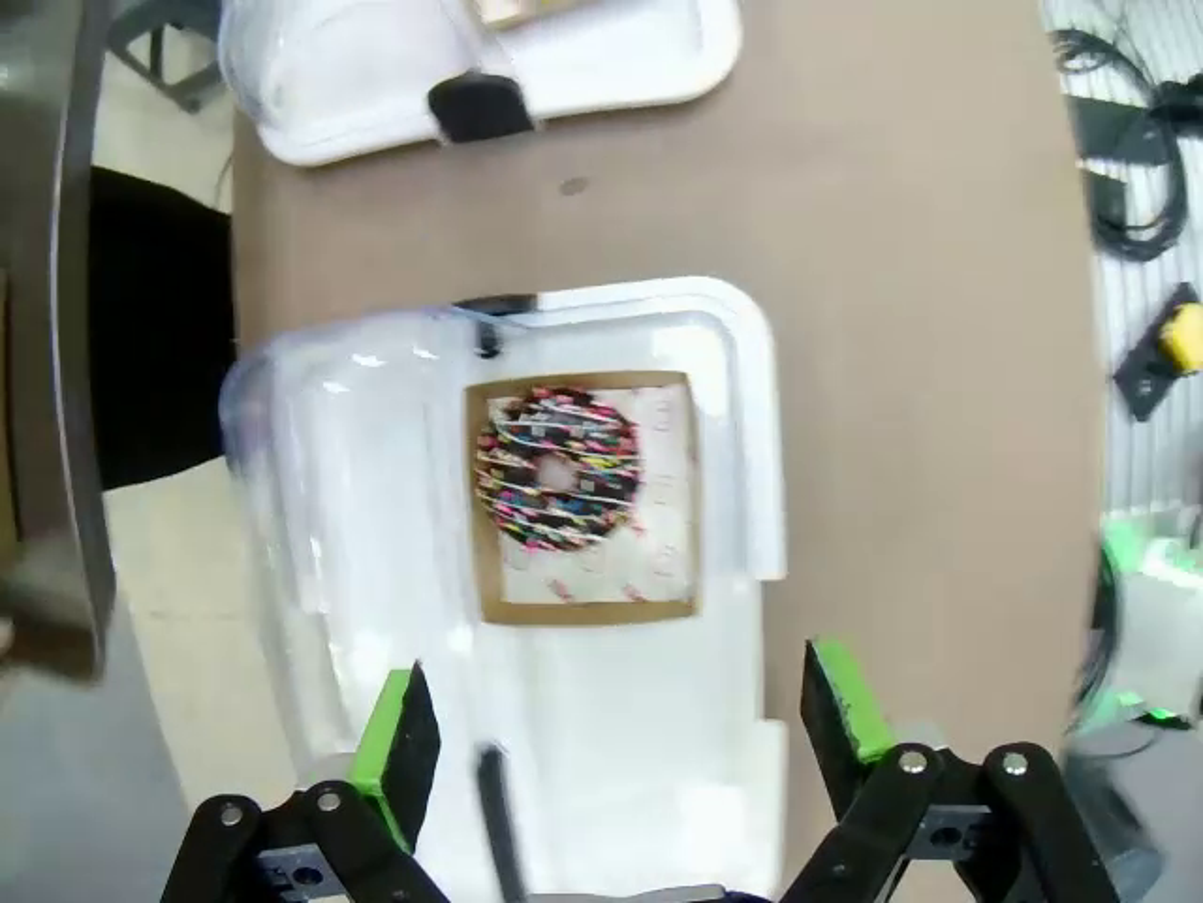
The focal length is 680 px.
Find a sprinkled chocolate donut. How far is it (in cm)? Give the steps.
Location: (553, 431)
Edge pixels: (476, 469), (640, 469)
Size in pixels = 640 - 476 = 164 px
True size: about 9.1 cm
Distance = focal length * true size / size in pixels = 680 * 9.1 / 164 = 37.7 cm
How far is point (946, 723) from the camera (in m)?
0.426
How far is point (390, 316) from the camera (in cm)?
38.8
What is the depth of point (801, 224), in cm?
38.6
